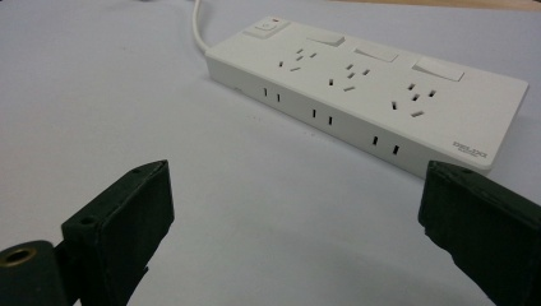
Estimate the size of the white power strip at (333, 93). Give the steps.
Physical size ≈ 20.7 cm
Edge pixels: (206, 60), (503, 137)
Apparent size = √((503 - 206)² + (137 - 60)²) = 307 px
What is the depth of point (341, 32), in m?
0.284
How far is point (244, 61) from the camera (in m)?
0.215
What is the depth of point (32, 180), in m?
0.184
